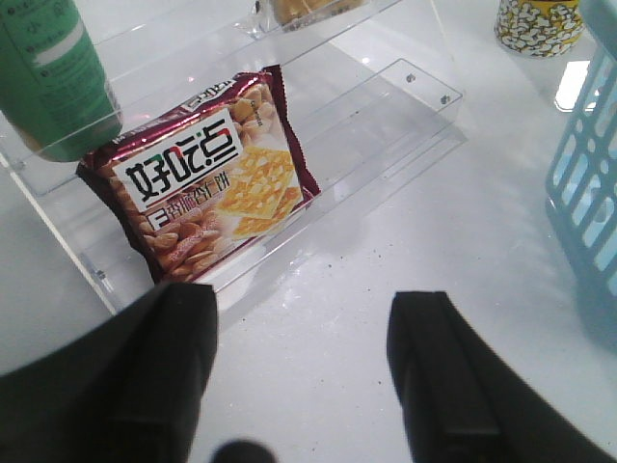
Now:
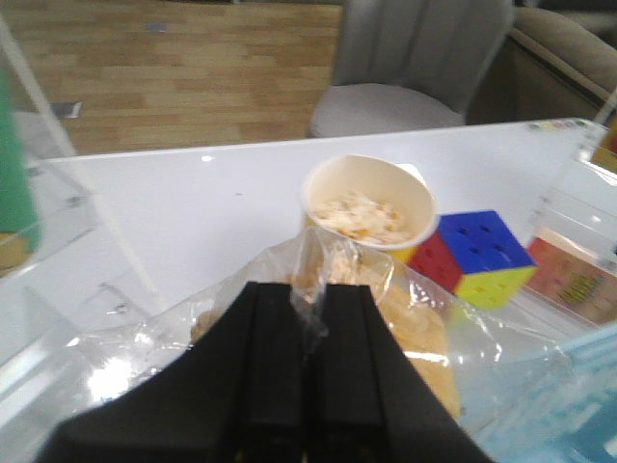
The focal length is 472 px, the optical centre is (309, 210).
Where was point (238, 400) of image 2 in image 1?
on the gripper
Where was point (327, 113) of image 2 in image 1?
out of view
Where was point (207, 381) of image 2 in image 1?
on the gripper
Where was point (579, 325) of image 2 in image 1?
out of view
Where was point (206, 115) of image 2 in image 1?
out of view
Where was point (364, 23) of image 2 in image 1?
out of view
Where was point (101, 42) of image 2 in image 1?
out of view
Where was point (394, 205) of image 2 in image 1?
out of view
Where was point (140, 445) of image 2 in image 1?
on the gripper
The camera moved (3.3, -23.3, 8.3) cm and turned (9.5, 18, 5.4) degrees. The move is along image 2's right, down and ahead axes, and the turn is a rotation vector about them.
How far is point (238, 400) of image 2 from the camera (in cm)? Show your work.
In image 1: it moves with the camera, so can't triangulate
Depth by eye ≈ 7.5 cm
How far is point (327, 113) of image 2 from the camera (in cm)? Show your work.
In image 1: out of view, so can't triangulate
Depth by eye ≈ 133.7 cm
